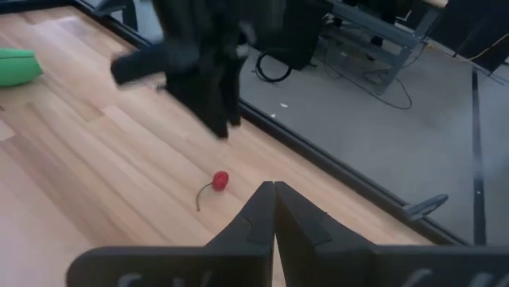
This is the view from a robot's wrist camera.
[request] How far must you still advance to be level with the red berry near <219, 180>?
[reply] 7.6 inches
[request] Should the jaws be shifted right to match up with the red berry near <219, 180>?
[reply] no
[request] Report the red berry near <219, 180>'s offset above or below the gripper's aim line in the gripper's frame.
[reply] 3.9 inches down
